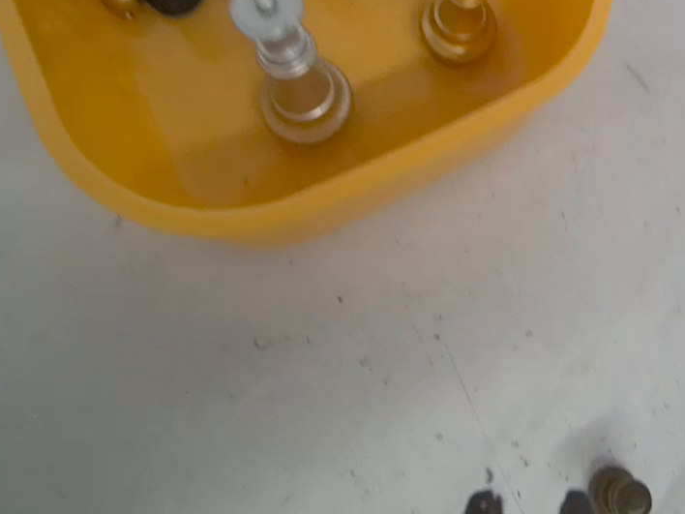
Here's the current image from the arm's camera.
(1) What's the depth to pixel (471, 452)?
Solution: 213 mm.
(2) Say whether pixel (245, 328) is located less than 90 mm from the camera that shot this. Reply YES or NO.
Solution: NO.
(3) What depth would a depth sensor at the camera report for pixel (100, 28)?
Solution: 236 mm.
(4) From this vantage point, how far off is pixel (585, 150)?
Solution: 227 mm.
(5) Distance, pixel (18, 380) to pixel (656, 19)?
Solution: 246 mm.
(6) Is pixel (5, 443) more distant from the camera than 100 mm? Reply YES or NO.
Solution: YES.
